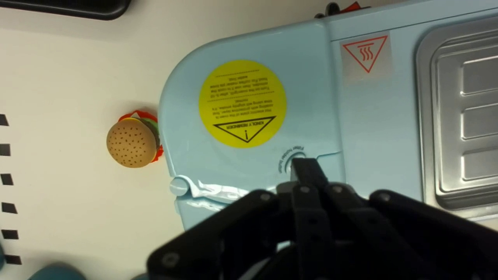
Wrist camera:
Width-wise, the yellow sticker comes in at 6.5 centimeters.
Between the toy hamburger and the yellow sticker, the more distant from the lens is the toy hamburger.
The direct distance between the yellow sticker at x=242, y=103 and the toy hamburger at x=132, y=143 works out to 22.2 centimeters.
